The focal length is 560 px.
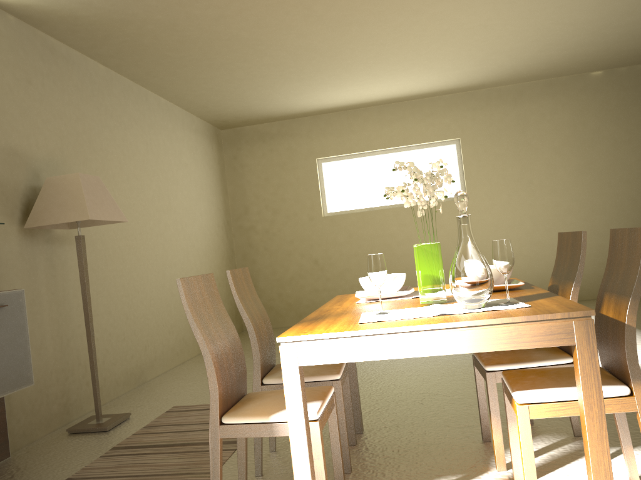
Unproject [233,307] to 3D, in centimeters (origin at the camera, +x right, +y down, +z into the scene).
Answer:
(-123, 95, 787)

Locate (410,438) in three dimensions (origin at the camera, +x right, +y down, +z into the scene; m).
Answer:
(0.49, 1.07, 2.99)

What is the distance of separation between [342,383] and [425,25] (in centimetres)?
367

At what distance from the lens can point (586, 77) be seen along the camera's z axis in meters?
7.34

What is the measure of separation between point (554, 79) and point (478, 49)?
2.10 meters

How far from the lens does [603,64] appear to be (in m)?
7.04

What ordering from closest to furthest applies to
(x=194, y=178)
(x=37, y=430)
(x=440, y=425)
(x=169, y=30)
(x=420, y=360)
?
1. (x=440, y=425)
2. (x=37, y=430)
3. (x=169, y=30)
4. (x=420, y=360)
5. (x=194, y=178)

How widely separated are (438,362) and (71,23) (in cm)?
398

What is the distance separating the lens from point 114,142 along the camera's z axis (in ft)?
17.0

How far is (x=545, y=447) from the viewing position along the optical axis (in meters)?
2.66

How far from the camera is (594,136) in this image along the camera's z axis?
7.32 metres

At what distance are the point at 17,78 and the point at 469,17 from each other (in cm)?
375

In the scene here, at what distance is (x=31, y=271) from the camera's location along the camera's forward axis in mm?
3887

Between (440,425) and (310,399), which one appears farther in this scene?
(440,425)

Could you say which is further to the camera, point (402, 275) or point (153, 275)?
point (153, 275)

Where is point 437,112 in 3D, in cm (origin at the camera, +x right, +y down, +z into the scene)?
(162, -177, 767)

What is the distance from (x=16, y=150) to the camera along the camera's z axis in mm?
3878

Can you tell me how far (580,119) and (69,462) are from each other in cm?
703

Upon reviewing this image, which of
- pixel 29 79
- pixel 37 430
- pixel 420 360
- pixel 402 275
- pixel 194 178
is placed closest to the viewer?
pixel 402 275

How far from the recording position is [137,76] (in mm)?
5547

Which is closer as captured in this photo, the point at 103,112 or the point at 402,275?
the point at 402,275

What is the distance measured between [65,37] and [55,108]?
0.60 meters

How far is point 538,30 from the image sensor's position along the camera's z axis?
5.54 meters
